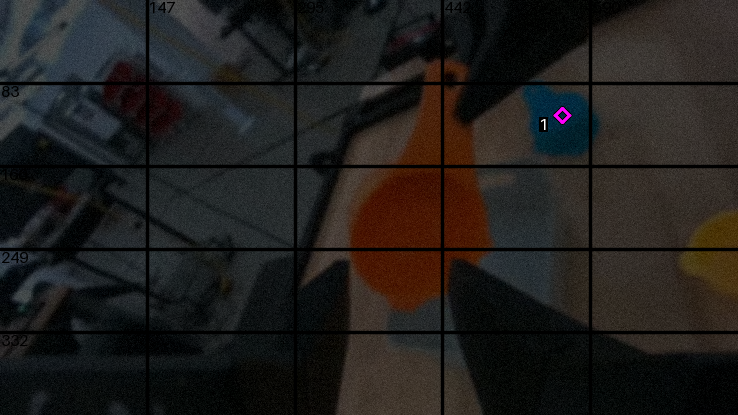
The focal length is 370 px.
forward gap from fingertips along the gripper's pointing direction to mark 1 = 32.7cm
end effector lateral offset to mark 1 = right by 19.9cm
